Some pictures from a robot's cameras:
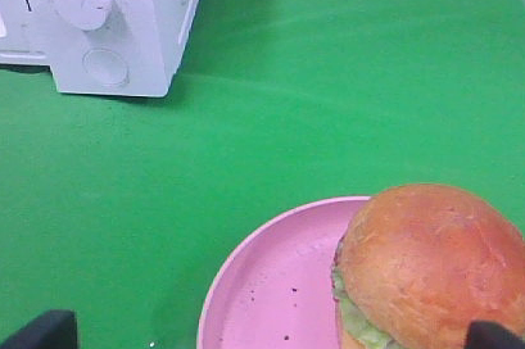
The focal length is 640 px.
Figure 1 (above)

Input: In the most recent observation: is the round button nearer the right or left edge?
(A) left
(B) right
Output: (A) left
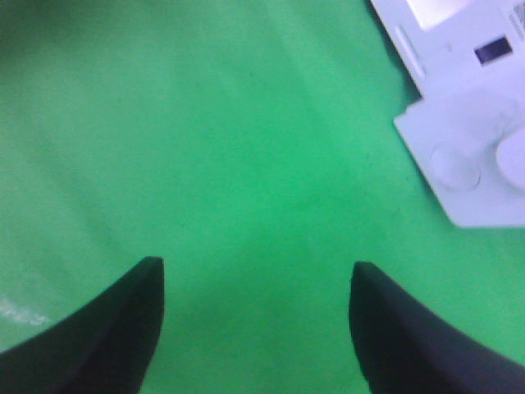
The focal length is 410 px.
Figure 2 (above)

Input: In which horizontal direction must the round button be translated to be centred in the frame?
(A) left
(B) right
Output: (A) left
